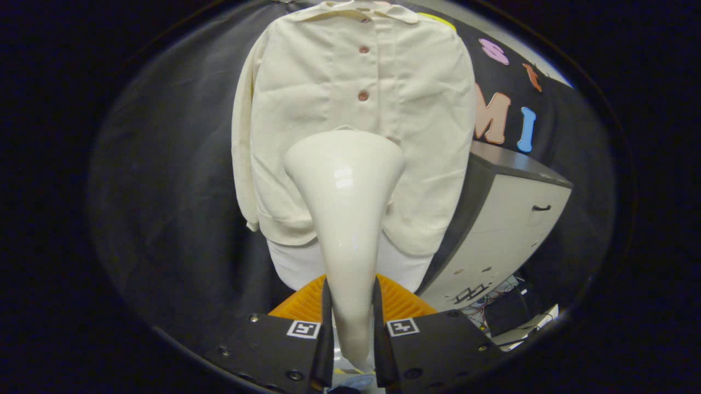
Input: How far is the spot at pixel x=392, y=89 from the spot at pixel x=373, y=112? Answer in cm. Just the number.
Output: 5.2
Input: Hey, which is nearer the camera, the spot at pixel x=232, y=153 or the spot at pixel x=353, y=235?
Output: spot at pixel x=353, y=235
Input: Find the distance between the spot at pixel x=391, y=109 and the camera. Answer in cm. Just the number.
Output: 21.3
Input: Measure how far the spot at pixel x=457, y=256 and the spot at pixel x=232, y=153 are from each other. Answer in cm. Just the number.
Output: 52.0
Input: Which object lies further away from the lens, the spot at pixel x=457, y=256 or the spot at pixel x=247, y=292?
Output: spot at pixel x=247, y=292
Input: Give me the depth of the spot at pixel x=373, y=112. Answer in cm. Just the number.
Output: 21.4
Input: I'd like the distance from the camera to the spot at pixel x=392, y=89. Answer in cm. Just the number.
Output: 19.8
